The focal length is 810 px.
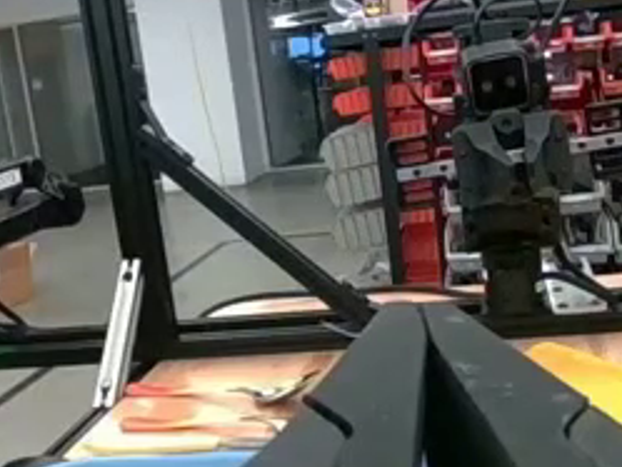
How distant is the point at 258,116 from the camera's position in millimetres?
5315

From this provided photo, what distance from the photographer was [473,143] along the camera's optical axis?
0.58m

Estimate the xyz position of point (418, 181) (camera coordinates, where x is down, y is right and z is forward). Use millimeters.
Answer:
(-171, 349, 2606)

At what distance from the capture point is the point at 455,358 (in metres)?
0.08

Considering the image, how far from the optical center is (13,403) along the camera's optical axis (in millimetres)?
3143

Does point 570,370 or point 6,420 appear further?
point 6,420

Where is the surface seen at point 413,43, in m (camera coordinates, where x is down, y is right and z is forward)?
(-0.584, 0.316, 2.451)

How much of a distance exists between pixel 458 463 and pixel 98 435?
24.58 inches

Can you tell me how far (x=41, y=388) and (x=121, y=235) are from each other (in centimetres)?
269.6

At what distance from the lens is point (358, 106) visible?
2787mm

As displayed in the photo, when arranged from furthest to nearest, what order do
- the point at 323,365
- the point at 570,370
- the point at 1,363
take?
the point at 1,363
the point at 323,365
the point at 570,370

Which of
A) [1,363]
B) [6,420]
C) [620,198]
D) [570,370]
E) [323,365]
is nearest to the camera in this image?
[570,370]

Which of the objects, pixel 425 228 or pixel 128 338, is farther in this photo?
pixel 425 228

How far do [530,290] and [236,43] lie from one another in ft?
15.63

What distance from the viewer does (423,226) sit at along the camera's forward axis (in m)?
2.63

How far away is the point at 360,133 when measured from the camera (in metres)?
2.78

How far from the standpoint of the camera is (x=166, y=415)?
0.68 m

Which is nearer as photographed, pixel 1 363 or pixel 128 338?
pixel 128 338

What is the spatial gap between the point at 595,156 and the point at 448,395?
7.620 feet

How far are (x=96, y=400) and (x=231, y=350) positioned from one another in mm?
142

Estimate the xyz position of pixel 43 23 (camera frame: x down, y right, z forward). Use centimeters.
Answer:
(-135.7, -172.1, 520.0)

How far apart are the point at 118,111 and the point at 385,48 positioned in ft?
6.35

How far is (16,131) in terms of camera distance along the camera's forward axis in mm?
5293
